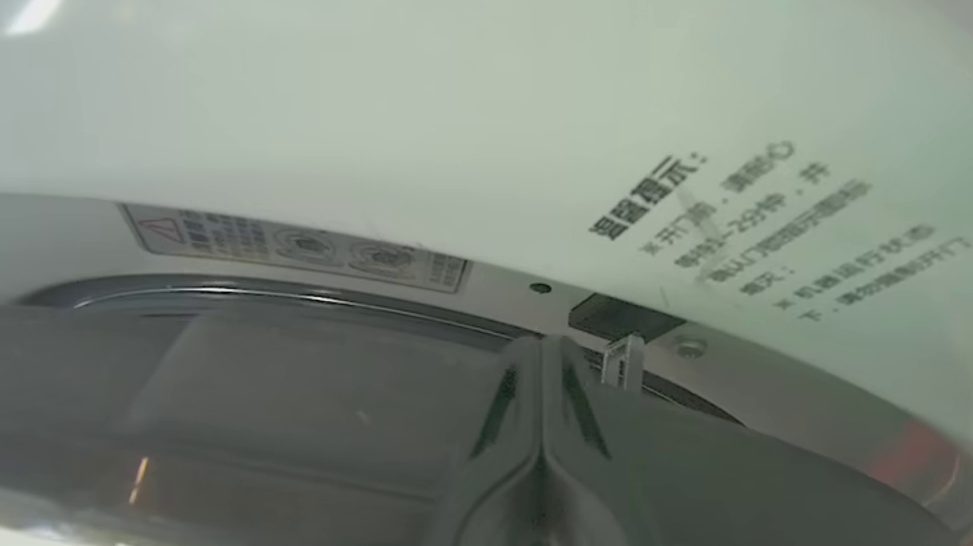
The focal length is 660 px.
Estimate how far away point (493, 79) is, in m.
0.074
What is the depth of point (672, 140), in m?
0.079
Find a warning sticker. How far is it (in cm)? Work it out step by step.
Location: (184, 233)
Endpoints: (133, 227), (465, 270)
Apparent span = sqrt((465 - 133)**2 + (270 - 227)**2) = 335 px
Real span ~ 7.7 cm
Distance = focal length * real span / apparent span = 660 * 7.7 / 335 = 15.2 cm
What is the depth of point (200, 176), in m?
0.100
